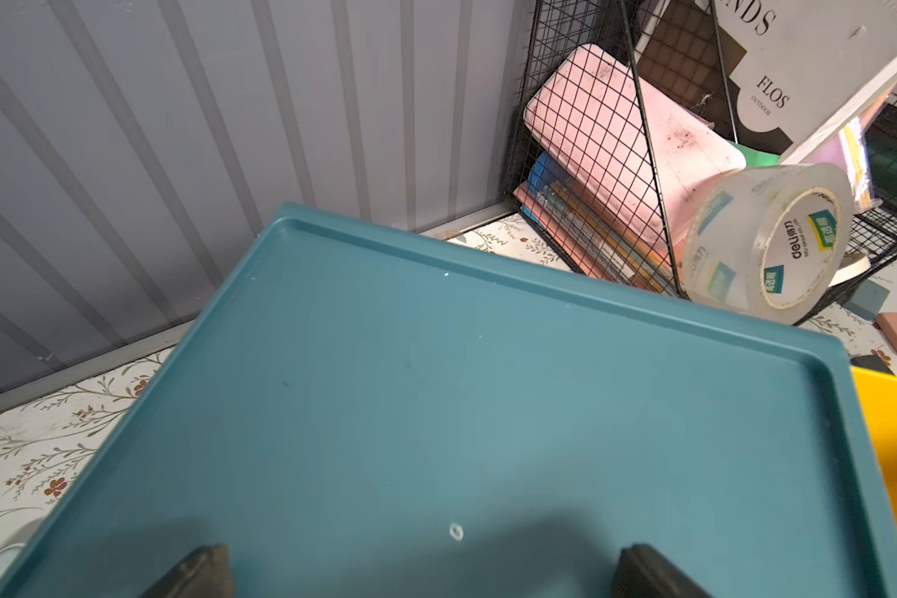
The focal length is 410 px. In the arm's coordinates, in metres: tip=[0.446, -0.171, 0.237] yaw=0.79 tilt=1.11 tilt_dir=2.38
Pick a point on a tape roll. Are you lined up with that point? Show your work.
Tape roll: at (767, 241)
Spot straight below the gripper: (417, 566)
Offset right in the image ≈ 0.232 m
Offset up in the image ≈ 0.192 m
Image right, in the arm's axes = (cos(yaw), sin(yaw)) = (cos(0.79), sin(0.79)) = (0.704, 0.710)
Image up, in the arm's axes = (-sin(yaw), cos(yaw)) = (-0.710, 0.704)
Move = offset right × image right + offset up × image up = 0.232 × (0.704, 0.710) + 0.192 × (-0.710, 0.704) = (0.027, 0.300) m
New position = tip + move = (0.446, -0.171) + (0.027, 0.300) = (0.473, 0.129) m
Length of the move = √(0.027² + 0.300²) = 0.301 m
Lined up (within 0.02 m)? 0.301 ≥ 0.02, so no
